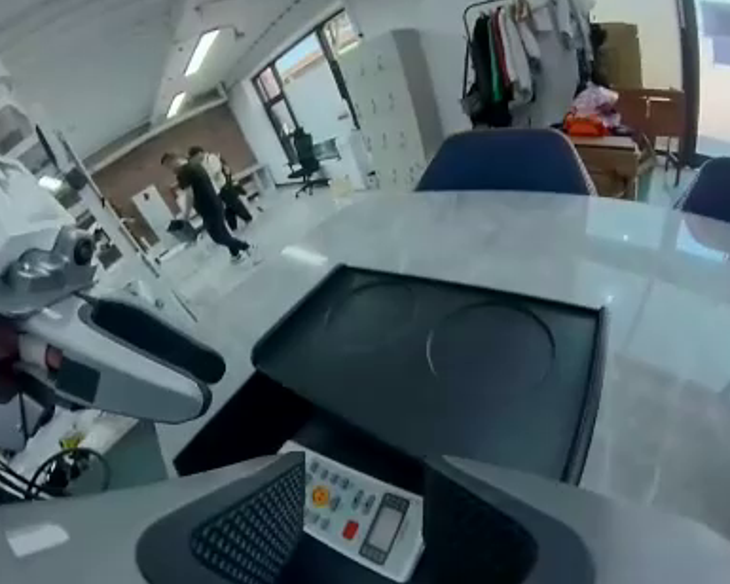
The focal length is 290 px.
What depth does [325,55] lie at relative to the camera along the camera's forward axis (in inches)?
133.95

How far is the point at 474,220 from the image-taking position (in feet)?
1.402

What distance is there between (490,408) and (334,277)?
18.8 centimetres

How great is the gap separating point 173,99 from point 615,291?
5452 mm

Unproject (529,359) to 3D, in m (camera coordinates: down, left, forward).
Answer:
(0.040, -0.100, 0.155)

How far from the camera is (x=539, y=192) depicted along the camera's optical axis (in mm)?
459

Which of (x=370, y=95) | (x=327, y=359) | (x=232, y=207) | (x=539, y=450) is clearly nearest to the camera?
(x=539, y=450)

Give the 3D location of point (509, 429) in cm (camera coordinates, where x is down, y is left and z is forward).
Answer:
(7.1, -7.5, 12.9)

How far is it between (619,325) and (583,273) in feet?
0.261

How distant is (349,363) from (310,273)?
0.970 feet

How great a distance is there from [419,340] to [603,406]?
148 mm

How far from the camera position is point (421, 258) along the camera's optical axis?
389mm

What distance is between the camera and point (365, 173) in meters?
3.780

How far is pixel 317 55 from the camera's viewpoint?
350.0 cm

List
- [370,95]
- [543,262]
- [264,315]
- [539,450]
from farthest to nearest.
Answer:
[370,95] → [264,315] → [543,262] → [539,450]

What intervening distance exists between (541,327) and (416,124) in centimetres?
312.3

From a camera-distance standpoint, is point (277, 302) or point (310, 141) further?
point (310, 141)

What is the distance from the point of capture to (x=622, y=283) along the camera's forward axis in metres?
0.236

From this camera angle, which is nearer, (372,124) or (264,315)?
(264,315)

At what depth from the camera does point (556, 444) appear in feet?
0.373

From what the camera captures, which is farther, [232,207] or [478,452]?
[232,207]

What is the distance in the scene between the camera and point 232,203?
4.556 metres

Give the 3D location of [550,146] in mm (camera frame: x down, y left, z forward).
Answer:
(-272, -337, 442)
